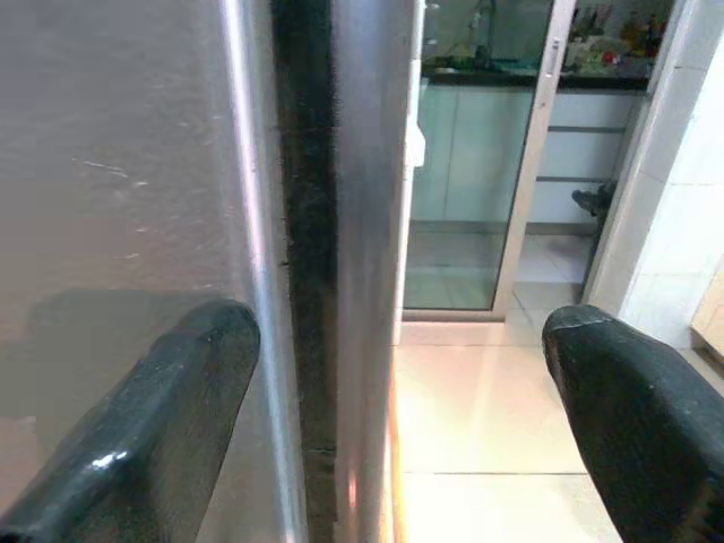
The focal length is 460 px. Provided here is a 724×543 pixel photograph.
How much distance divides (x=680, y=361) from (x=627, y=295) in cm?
139.2

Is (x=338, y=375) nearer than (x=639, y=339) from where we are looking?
No

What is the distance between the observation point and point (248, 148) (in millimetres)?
94

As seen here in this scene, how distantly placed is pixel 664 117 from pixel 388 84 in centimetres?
131.8

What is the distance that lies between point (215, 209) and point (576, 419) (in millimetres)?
83

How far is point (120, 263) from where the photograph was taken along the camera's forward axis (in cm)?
10.2

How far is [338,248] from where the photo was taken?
0.367 ft

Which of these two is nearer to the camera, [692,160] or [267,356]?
[267,356]

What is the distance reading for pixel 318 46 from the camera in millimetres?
91

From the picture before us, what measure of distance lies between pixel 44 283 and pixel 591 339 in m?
0.116

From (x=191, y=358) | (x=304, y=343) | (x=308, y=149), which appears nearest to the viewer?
(x=191, y=358)

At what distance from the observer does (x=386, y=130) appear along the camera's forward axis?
10.9 cm

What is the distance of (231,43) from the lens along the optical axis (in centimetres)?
8.4

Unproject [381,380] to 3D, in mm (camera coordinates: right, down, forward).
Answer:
(6, 35, 147)

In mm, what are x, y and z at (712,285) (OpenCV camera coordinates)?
(961, 40, 1247)

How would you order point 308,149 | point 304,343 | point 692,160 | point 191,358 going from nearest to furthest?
point 191,358, point 308,149, point 304,343, point 692,160

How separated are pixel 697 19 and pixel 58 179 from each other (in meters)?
1.379

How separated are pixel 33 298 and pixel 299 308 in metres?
0.061

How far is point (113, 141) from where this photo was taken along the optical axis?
0.088 m

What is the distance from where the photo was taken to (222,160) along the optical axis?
0.307 feet

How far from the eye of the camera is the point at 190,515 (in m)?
0.070

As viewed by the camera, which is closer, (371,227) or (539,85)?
(371,227)

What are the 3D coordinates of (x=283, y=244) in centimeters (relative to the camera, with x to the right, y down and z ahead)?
(-1.9, -0.6, 10.9)
